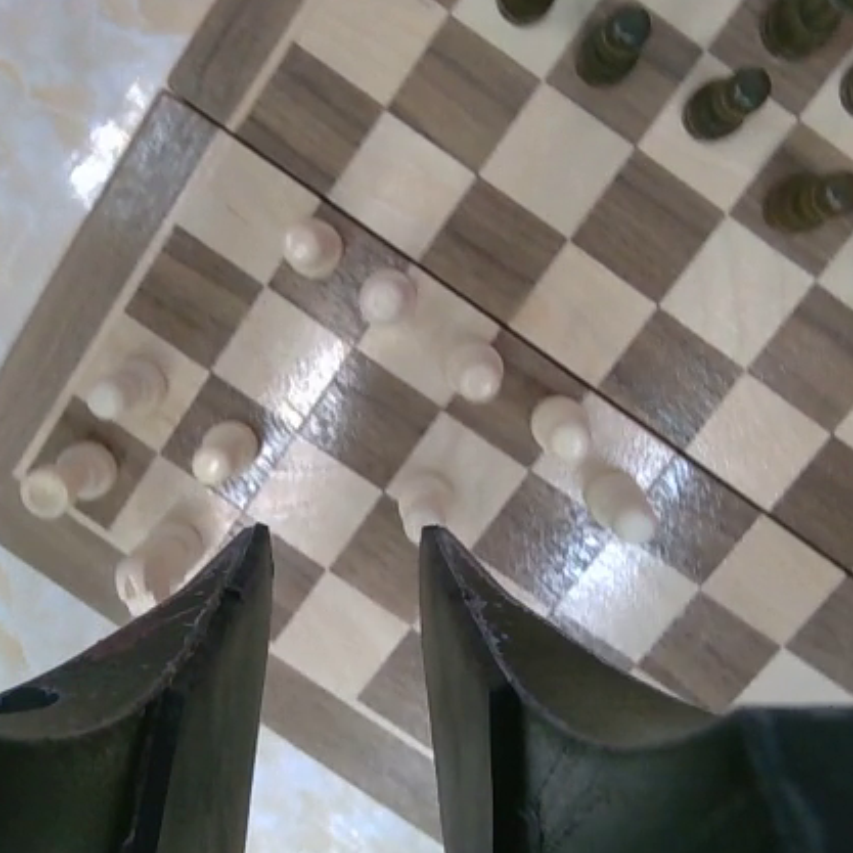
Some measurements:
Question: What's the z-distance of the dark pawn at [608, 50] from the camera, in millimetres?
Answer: ~191 mm

